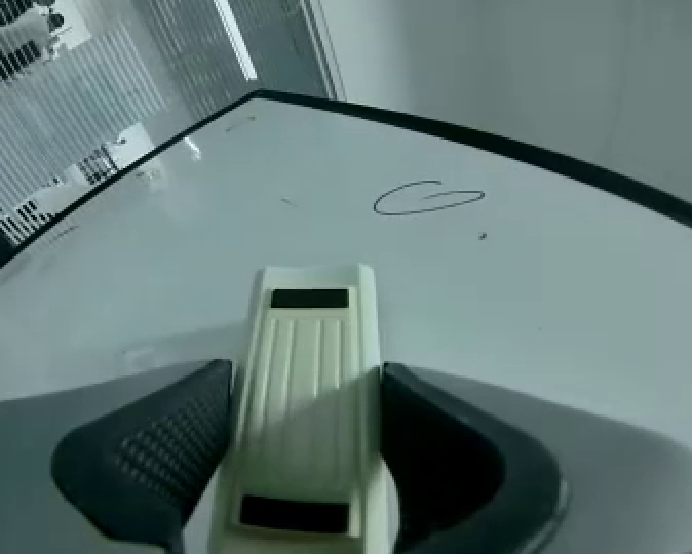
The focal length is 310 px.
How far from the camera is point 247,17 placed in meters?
0.835

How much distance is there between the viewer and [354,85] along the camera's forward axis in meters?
1.298

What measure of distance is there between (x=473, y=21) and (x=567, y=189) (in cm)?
223.2

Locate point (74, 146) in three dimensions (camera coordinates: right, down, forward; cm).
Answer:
(-87.6, -38.9, 72.7)

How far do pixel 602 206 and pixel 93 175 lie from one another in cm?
123.9

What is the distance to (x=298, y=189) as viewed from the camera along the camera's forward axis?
0.236 meters

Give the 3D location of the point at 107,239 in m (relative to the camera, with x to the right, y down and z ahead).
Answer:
(-0.229, -0.029, 0.249)

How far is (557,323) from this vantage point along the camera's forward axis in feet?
0.447

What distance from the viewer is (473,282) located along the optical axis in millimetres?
159

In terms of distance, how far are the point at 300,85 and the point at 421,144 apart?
114.4cm

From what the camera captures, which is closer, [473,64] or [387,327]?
[387,327]

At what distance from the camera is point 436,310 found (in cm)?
15.4

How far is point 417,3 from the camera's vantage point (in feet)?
4.114

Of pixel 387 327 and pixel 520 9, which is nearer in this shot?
pixel 387 327

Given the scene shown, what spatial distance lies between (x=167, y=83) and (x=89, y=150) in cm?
35.3

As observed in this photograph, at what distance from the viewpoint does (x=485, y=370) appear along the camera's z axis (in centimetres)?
13.3

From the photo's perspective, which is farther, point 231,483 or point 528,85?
point 528,85
